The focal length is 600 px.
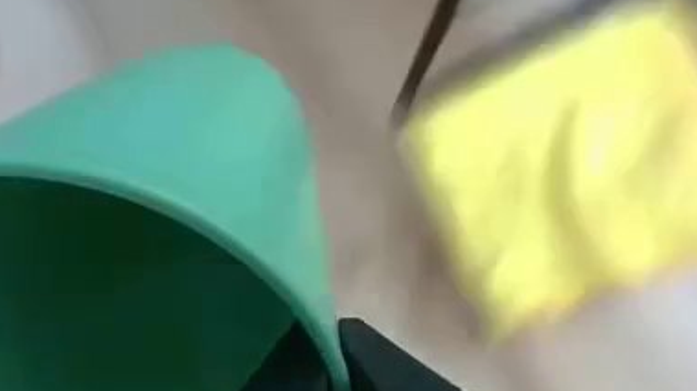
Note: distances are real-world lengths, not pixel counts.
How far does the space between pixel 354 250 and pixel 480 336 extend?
9.3 centimetres

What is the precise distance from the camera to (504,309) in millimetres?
361

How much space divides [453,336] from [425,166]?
10.6 centimetres

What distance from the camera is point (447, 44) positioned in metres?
0.406

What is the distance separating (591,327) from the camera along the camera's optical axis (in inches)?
14.65

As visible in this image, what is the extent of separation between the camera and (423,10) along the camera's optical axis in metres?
0.409

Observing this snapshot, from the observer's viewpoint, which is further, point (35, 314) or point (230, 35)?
point (230, 35)

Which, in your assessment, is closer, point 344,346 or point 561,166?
point 344,346

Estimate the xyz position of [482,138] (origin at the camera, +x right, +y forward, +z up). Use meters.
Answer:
(0.081, 0.380, 0.034)

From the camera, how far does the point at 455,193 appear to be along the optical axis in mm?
373

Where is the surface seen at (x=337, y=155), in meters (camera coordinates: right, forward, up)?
(-0.008, 0.384, 0.025)

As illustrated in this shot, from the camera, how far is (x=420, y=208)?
1.251ft

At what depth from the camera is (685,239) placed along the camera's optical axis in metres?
0.370

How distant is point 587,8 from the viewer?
0.419 meters

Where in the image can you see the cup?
(98,325)

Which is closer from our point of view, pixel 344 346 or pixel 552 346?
pixel 344 346

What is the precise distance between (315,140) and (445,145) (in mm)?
81

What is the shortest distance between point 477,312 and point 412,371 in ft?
0.983
